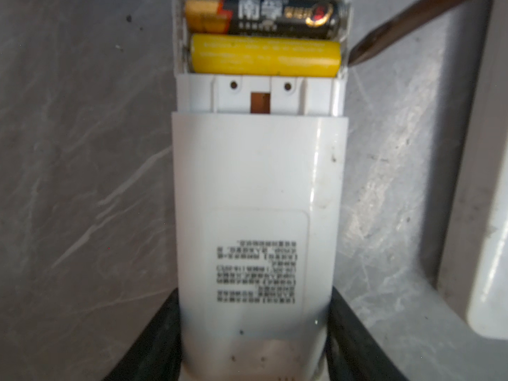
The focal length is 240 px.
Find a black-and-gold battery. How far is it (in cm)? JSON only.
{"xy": [219, 12], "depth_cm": 6.6}
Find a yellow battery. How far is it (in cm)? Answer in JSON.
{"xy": [235, 55], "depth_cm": 6.8}
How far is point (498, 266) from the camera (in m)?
0.069
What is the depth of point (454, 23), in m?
0.072
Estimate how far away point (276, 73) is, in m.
0.070
